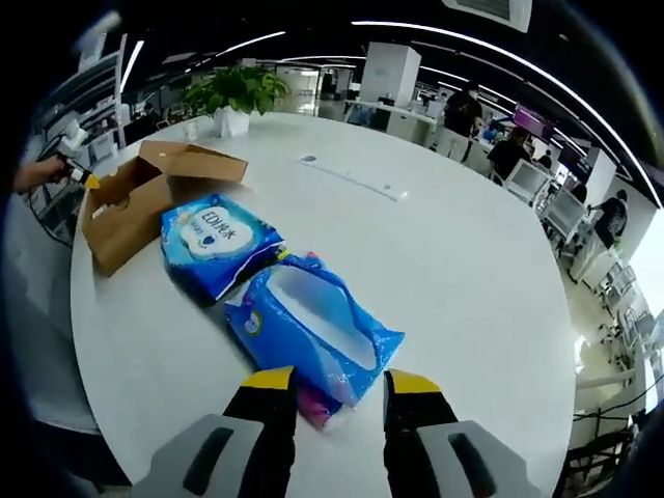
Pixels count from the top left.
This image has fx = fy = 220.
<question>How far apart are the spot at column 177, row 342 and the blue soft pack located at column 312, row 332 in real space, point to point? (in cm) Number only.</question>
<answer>14.6</answer>
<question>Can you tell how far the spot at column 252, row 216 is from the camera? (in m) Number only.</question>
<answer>0.243</answer>
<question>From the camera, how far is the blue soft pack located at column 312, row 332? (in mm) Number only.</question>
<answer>134</answer>
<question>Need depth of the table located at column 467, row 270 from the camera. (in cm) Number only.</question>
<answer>28.7</answer>
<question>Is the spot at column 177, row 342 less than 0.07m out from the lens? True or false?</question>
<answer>False</answer>
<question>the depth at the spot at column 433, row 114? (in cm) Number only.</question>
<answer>377.7</answer>
